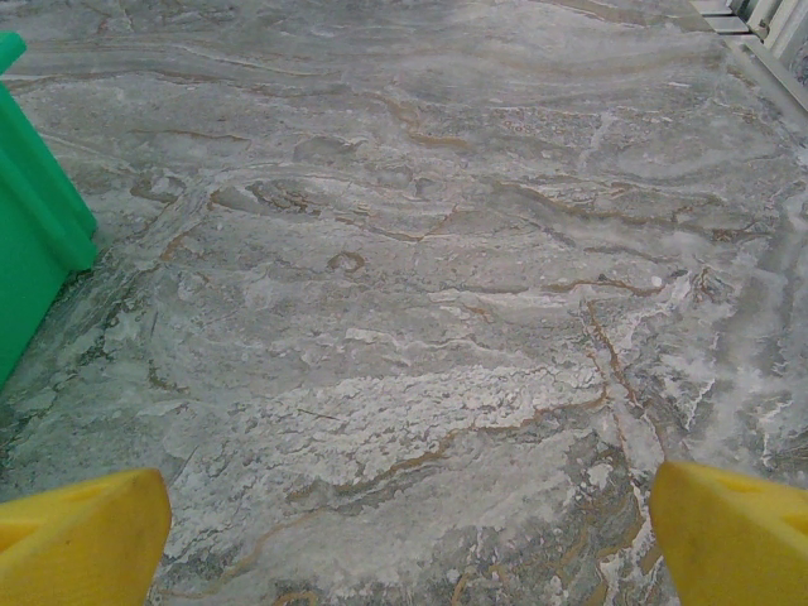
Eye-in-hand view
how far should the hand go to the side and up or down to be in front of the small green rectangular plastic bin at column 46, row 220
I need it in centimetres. Slide 12.7cm left and 2.5cm up.
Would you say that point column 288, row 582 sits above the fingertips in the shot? No.
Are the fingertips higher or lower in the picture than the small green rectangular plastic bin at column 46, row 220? In the picture, the fingertips appear lower than the small green rectangular plastic bin at column 46, row 220.
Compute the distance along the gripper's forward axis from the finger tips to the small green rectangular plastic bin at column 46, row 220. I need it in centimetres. The small green rectangular plastic bin at column 46, row 220 is 9.9cm ahead.
